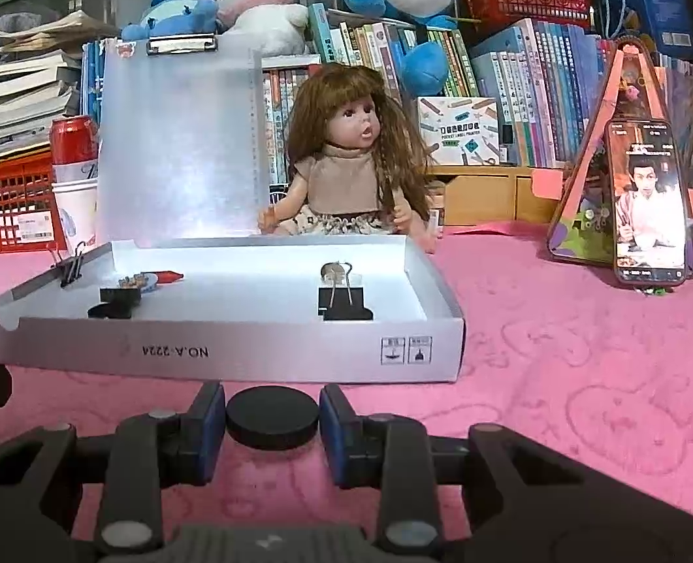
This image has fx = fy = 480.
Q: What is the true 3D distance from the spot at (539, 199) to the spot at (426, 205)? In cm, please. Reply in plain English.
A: The spot at (426, 205) lies at a distance from the spot at (539, 199) of about 20 centimeters.
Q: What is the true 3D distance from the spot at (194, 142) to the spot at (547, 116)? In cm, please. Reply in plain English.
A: The spot at (547, 116) lies at a distance from the spot at (194, 142) of about 52 centimeters.
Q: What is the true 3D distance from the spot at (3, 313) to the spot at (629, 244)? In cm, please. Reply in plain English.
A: The spot at (629, 244) lies at a distance from the spot at (3, 313) of about 54 centimeters.
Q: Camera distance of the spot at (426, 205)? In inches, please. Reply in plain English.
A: The distance between the lens and the spot at (426, 205) is 24 inches.
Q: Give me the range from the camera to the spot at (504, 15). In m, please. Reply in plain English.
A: The depth of the spot at (504, 15) is 0.66 meters.
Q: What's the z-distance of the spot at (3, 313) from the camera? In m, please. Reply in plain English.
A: The distance from the camera to the spot at (3, 313) is 0.28 meters.
